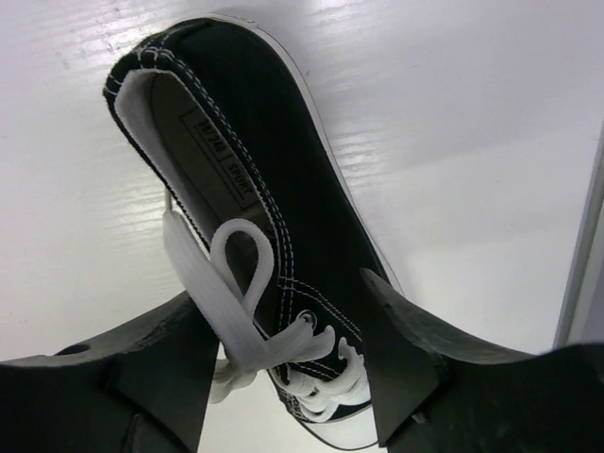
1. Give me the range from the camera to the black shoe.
10 centimeters
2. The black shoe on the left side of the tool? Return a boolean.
true
